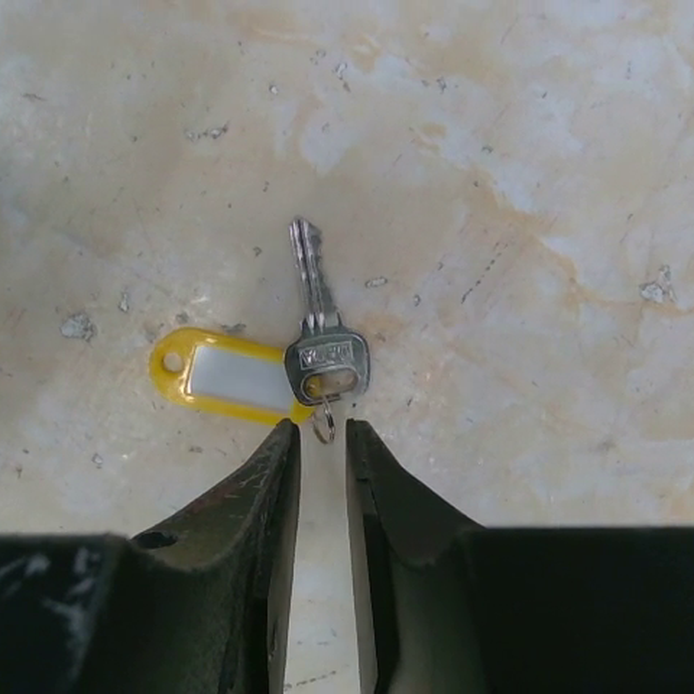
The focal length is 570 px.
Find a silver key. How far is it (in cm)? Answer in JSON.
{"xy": [328, 360], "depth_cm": 16.5}
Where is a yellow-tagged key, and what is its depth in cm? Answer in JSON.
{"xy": [203, 369], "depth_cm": 16.2}
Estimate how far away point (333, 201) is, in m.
0.159
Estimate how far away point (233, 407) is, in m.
0.165
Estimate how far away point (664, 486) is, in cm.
18.3
